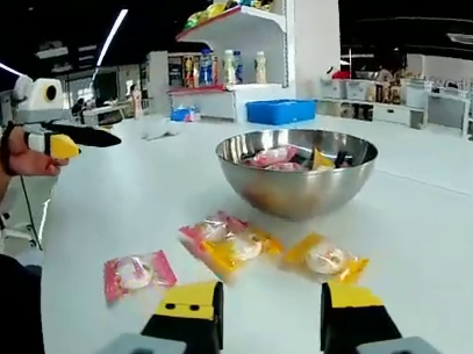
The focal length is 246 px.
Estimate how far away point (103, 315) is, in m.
0.143
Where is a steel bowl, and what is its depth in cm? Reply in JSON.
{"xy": [295, 193], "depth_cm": 22.8}
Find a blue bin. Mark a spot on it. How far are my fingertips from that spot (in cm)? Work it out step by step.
Where the fingertips would meet: pixel (291, 265), depth ~ 12.8 cm
Blue bin: pixel (280, 110), depth ~ 95.5 cm
Ahead = object depth - fingertip depth = 95.5 - 12.8 = 82.7 cm
Right of the fingertips ~ 2.6 cm
Down from the fingertips ~ -27.4 cm
Distance = sqrt(ahead**2 + right**2 + down**2) = sqrt(82.7**2 + 2.6**2 + (-27.4)**2) = 87.2 cm
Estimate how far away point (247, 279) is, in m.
0.207
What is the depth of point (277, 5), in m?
1.106
